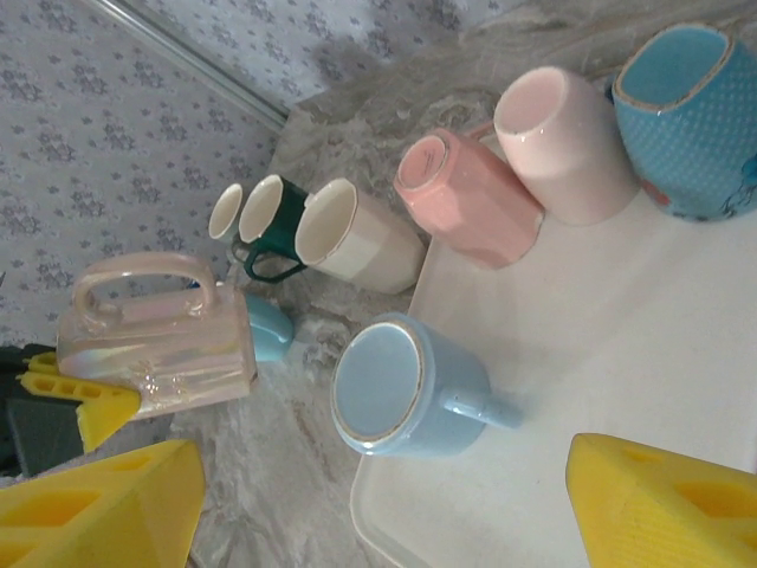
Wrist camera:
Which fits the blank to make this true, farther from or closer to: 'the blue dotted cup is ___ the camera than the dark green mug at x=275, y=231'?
closer to

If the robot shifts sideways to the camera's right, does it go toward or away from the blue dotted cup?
toward

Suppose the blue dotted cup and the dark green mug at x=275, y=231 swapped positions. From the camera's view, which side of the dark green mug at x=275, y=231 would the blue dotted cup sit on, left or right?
left

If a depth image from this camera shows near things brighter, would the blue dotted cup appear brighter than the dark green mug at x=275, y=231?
yes

